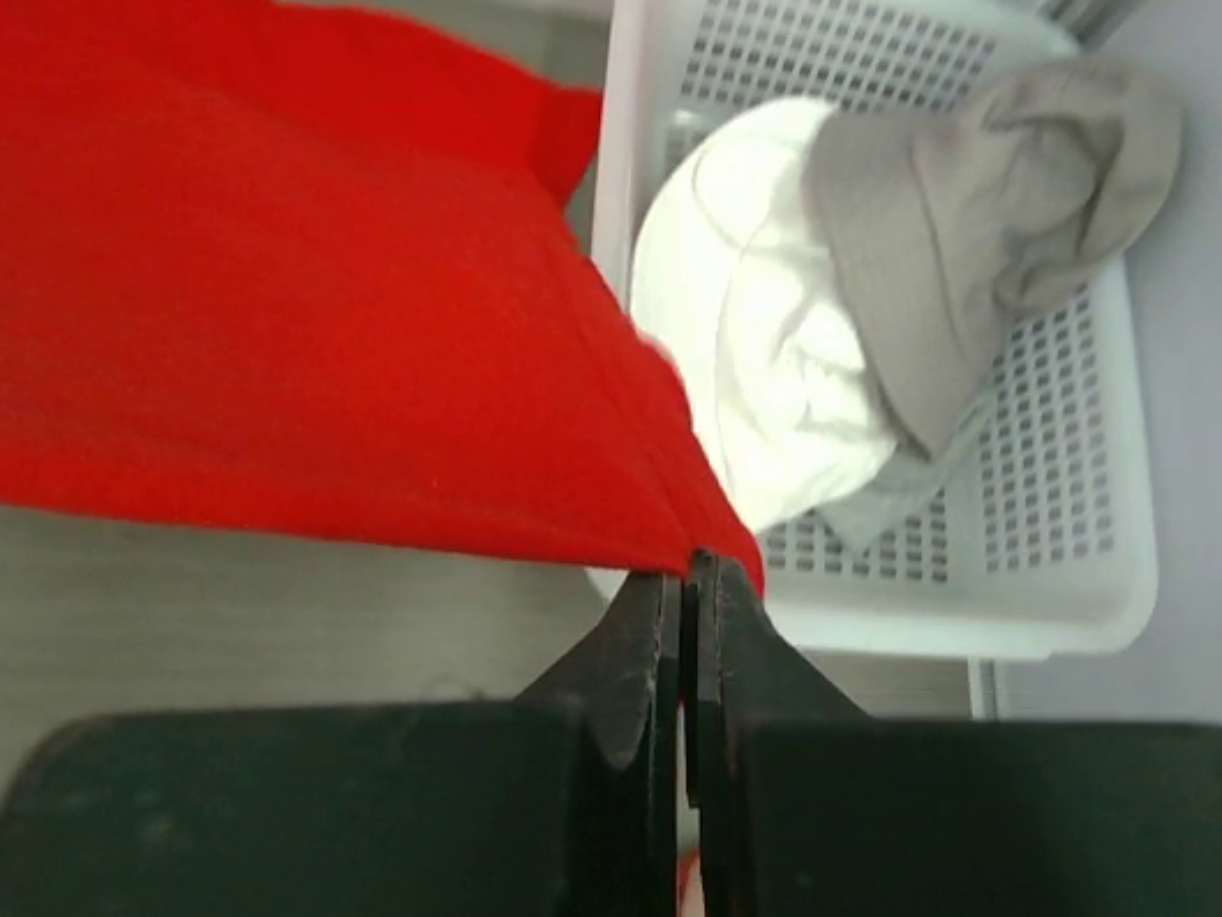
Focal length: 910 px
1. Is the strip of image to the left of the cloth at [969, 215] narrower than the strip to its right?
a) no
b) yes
a)
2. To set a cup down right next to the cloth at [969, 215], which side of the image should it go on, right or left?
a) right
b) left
a)
